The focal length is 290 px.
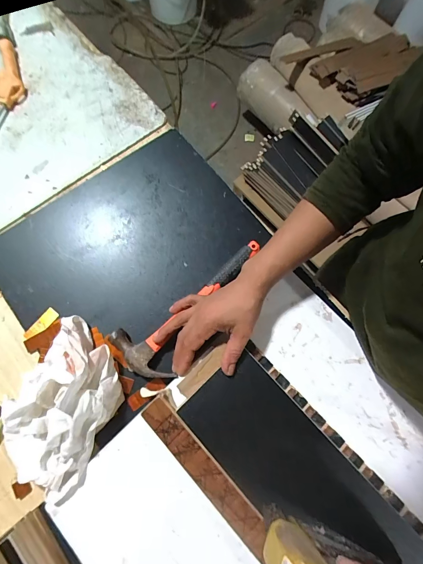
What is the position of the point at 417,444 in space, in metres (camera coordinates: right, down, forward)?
(0.268, 0.210, 0.398)

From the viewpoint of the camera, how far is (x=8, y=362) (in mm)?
411

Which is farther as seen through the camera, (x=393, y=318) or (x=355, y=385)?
(x=355, y=385)

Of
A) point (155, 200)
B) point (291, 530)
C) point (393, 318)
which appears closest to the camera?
point (291, 530)

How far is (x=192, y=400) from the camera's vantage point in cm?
37.0

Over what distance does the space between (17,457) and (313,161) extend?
1186 mm

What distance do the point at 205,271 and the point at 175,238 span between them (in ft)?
0.236

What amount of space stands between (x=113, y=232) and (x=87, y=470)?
1.045 ft

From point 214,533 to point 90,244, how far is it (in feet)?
1.333

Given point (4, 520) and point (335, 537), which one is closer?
point (335, 537)

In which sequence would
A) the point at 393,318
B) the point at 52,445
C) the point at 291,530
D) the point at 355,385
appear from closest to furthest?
1. the point at 291,530
2. the point at 393,318
3. the point at 52,445
4. the point at 355,385

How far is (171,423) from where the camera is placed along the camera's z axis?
0.358 meters

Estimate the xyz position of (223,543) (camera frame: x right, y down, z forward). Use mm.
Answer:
(14, 295, 352)

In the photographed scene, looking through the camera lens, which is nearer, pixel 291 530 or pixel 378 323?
pixel 291 530

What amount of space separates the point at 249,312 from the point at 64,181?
0.363m

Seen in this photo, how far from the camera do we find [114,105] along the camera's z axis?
49.5 cm

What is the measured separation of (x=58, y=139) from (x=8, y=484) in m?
0.498

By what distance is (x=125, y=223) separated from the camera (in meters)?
0.456

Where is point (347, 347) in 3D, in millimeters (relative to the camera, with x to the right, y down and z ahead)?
(192, 91, 423)

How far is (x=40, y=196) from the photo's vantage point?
458 millimetres

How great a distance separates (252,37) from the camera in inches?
68.43

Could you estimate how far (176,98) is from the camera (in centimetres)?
137.3

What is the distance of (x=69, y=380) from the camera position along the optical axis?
1.127ft
